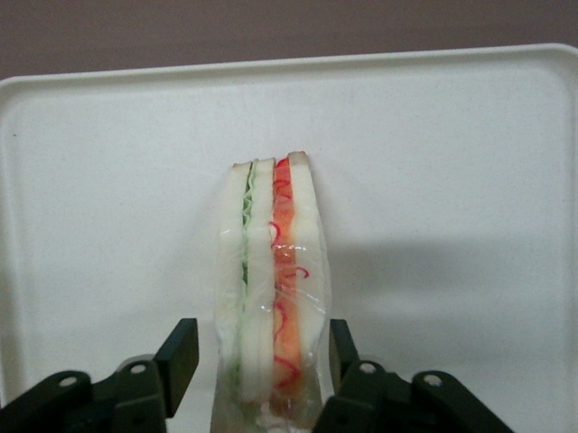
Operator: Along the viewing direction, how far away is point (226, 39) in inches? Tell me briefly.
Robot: Looking through the camera, point (226, 39) is about 8.5 inches away.
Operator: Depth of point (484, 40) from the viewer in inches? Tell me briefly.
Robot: Measured from the camera, point (484, 40) is 8.4 inches away.
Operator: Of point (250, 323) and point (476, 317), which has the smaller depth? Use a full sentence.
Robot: Of point (250, 323) and point (476, 317), the shallower in depth is point (250, 323).
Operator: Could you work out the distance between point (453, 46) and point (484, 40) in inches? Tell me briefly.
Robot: Point (453, 46) and point (484, 40) sit about 0.7 inches from each other.
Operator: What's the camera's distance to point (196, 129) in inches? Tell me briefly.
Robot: Point (196, 129) is at a depth of 8.6 inches.
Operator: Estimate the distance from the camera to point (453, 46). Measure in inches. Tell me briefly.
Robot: The depth of point (453, 46) is 8.4 inches.
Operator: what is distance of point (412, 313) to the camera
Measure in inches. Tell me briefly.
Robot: The image puts point (412, 313) at a depth of 8.8 inches.
